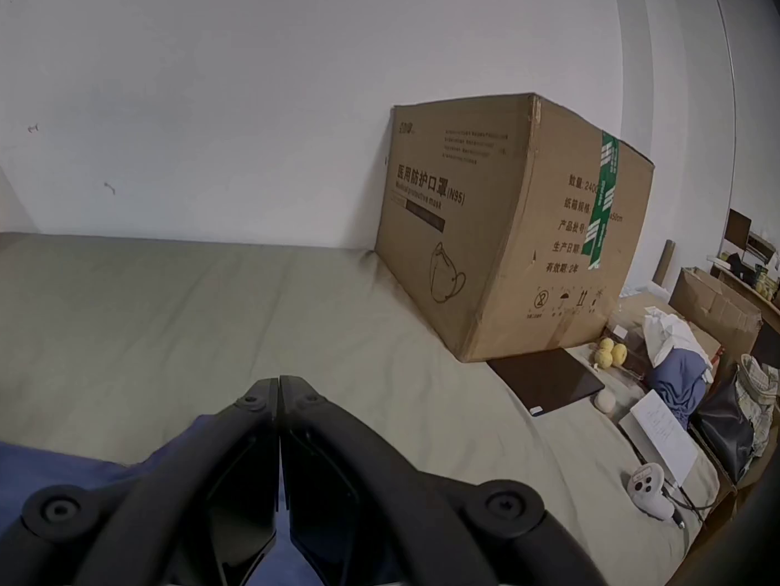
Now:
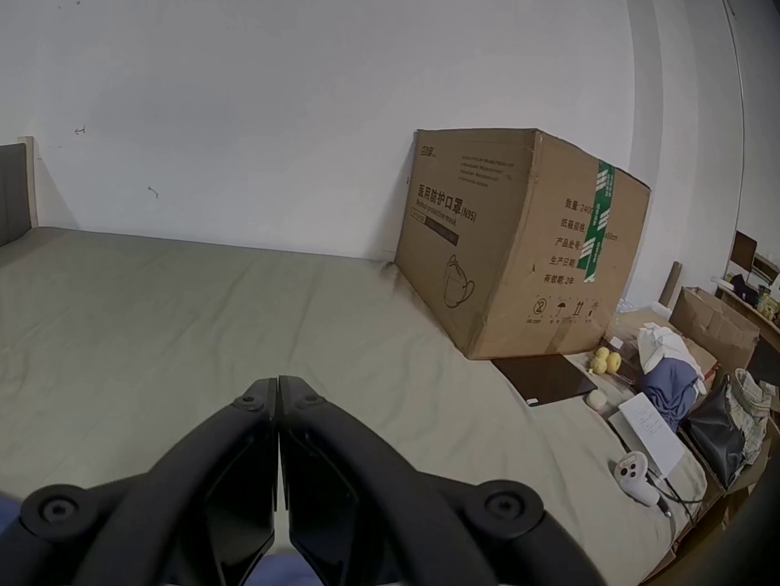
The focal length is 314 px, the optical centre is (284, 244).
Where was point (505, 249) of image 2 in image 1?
[502, 235]
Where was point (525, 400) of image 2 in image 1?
[528, 408]
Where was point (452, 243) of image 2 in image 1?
[438, 229]
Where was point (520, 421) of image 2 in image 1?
[522, 432]
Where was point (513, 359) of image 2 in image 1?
[511, 358]
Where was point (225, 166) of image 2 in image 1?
[185, 155]
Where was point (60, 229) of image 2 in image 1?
[19, 234]
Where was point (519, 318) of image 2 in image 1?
[518, 313]
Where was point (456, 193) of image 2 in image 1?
[440, 172]
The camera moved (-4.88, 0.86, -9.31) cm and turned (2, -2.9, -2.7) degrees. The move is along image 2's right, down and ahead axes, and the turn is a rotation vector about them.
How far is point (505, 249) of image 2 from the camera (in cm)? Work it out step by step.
Match in image 1: (502, 235)
Lens distortion: too large to triangulate
Estimated depth ≈ 52.3 cm
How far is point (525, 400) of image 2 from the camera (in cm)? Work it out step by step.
Match in image 1: (528, 408)
Lens distortion: too large to triangulate
Estimated depth ≈ 44.4 cm
